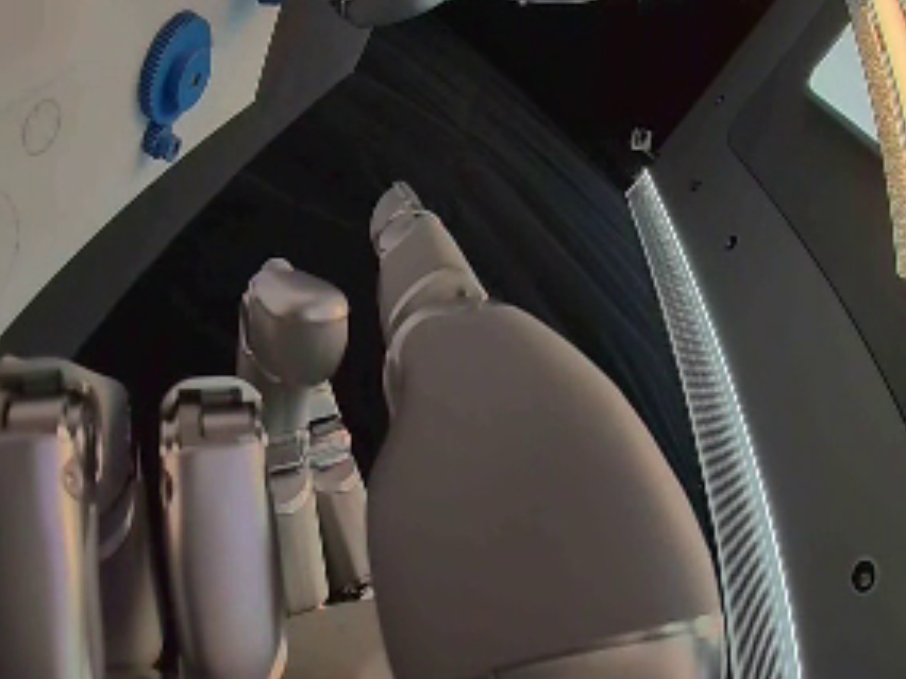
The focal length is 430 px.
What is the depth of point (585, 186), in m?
2.199
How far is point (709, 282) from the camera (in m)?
1.693
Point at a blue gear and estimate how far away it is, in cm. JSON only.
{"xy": [177, 68], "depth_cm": 21.3}
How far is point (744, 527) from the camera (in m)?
1.117
